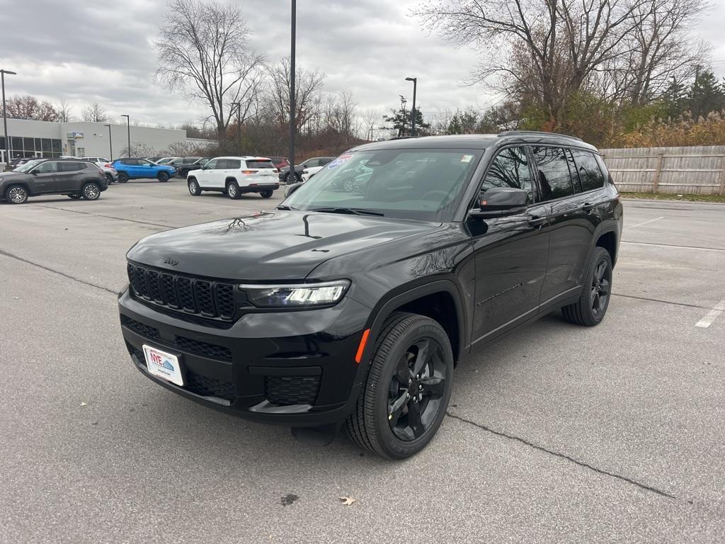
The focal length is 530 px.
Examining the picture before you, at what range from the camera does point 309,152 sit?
189 ft

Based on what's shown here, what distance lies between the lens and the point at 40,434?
3119 millimetres

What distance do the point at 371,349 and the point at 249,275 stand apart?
2.22 ft

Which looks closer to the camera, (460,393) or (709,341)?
(460,393)

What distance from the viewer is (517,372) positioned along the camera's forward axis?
407 cm

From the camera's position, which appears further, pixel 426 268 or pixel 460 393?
pixel 460 393

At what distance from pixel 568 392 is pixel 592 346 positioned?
1138mm

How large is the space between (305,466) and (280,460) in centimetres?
16

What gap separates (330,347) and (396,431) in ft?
2.48

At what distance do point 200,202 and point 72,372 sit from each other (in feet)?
56.7

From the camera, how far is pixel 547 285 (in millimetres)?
4207

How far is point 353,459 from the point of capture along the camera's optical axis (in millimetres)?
2896

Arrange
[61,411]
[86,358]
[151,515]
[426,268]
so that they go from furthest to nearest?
[86,358], [61,411], [426,268], [151,515]

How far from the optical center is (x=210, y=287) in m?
2.54

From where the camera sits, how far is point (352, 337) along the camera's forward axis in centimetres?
243

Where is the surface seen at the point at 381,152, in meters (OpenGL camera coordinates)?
(0.15, 0.93, -4.14)

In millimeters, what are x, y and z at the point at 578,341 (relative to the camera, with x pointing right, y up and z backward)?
(1953, -630, -4812)

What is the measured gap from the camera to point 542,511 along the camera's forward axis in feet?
8.05

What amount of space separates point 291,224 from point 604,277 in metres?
3.59

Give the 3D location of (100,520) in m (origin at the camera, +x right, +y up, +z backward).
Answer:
(-1.17, -1.11, -2.37)

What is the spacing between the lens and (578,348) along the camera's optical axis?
4629 mm

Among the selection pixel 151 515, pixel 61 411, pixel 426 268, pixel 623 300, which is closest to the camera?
pixel 151 515

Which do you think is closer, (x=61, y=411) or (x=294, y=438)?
(x=294, y=438)
